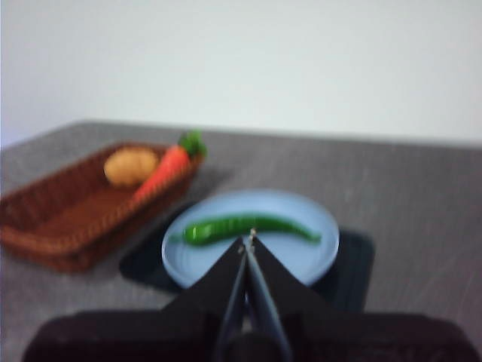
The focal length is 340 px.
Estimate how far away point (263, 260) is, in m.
0.11
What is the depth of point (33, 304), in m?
0.35
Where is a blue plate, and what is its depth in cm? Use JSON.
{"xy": [309, 260], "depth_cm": 38.0}
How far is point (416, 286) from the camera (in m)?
0.34
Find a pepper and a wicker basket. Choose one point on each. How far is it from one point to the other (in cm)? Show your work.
Pepper: pixel (205, 231), depth ≈ 40.4 cm
Wicker basket: pixel (64, 220), depth ≈ 48.8 cm
Offset across the image ≈ 21.1 cm
Depth offset = 48.8 - 40.4 = 8.4 cm
Distance = sqrt(offset across the image^2 + depth offset^2) = sqrt(21.1^2 + 8.4^2) = 22.7 cm
